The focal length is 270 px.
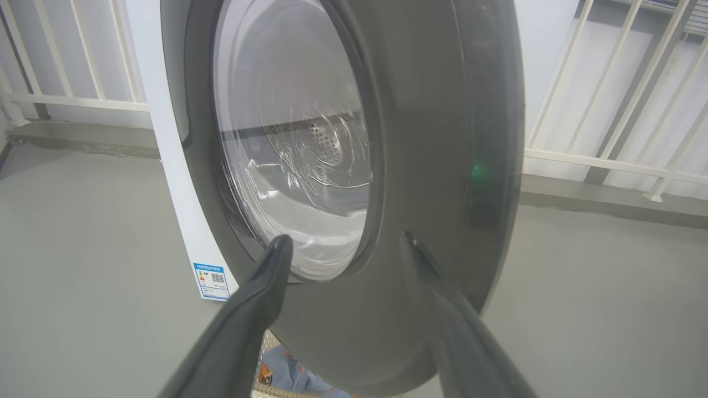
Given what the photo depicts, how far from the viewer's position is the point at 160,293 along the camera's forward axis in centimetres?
63.0

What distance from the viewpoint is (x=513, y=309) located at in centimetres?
69.4

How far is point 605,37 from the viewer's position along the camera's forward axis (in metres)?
1.027

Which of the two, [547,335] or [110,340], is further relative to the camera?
[547,335]

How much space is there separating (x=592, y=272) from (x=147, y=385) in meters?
1.194

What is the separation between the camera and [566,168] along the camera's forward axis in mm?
1376

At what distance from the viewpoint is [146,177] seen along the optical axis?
43.29 inches

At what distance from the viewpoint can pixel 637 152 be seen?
4.072 feet

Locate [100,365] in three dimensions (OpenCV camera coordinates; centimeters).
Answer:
(-46.8, 31.7, 47.8)

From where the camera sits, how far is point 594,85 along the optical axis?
1.116 metres

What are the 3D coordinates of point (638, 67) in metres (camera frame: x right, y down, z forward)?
(1.201, -0.536, 1.094)

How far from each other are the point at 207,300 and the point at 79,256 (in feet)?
1.330

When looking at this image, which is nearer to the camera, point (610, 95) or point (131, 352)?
point (131, 352)

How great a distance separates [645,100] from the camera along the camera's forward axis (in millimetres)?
1163

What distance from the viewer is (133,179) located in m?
1.081

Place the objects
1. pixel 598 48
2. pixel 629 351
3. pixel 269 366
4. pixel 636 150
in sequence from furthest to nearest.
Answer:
pixel 636 150
pixel 598 48
pixel 629 351
pixel 269 366

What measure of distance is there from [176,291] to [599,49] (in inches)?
65.74

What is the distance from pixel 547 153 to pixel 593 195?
32.5 centimetres

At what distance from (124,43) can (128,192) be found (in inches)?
22.65

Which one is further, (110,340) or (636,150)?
(636,150)

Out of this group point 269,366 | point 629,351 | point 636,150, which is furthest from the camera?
point 636,150

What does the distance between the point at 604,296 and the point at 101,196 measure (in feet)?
5.454

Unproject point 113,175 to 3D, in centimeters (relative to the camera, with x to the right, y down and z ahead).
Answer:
(-98.5, -7.5, 108.7)
